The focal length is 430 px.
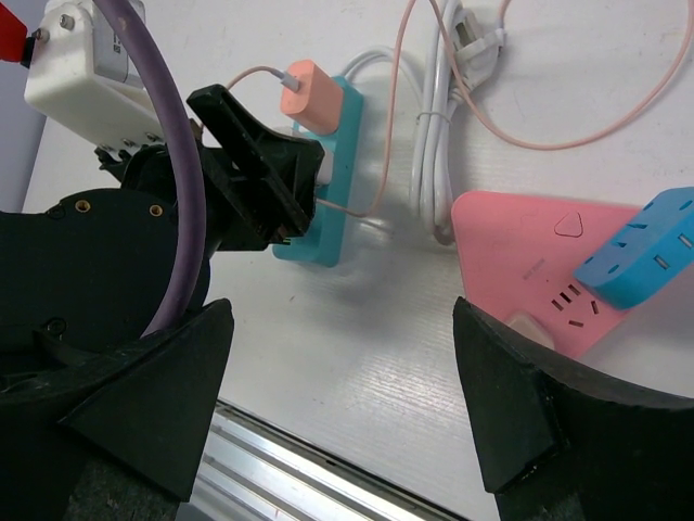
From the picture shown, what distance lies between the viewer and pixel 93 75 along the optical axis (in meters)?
0.175

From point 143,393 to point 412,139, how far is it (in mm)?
300

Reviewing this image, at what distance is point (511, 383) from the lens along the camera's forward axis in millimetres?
92

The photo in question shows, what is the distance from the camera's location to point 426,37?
1.160 ft

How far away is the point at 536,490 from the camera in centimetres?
8.0

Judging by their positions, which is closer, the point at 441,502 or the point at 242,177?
the point at 242,177

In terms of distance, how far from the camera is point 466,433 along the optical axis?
29.1 cm

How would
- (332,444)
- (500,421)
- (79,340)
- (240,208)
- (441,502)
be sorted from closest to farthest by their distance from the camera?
(500,421) → (79,340) → (240,208) → (441,502) → (332,444)

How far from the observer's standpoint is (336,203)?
0.353 m

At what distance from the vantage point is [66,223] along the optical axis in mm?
130

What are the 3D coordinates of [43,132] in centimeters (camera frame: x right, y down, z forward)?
(-49.4, -19.9, 66.8)

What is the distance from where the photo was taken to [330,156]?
0.344m

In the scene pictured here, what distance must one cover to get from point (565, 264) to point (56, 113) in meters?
0.272

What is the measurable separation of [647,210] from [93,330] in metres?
0.250

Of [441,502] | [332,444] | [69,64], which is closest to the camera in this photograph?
[69,64]

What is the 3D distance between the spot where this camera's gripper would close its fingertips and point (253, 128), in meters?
0.134

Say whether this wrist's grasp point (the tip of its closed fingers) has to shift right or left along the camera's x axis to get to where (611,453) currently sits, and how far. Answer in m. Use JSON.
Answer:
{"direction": "right", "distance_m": 0.040}

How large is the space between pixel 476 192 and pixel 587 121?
3.86 inches

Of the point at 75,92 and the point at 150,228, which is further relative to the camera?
the point at 75,92

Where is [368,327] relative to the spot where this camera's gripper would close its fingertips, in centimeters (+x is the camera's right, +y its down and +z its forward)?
(1.6, 3.7, 19.2)

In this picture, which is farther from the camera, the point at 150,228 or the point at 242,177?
the point at 242,177

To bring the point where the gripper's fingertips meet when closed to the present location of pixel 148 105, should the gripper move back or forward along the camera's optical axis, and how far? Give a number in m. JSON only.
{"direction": "forward", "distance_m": 0.048}

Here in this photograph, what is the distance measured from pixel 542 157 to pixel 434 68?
9.8 centimetres

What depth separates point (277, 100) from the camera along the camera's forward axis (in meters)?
0.428

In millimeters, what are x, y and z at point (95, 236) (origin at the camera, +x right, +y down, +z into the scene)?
(-82, -7, 133)

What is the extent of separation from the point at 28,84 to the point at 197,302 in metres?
0.132

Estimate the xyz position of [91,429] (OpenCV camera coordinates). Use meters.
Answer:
(-0.045, 0.029, 0.071)
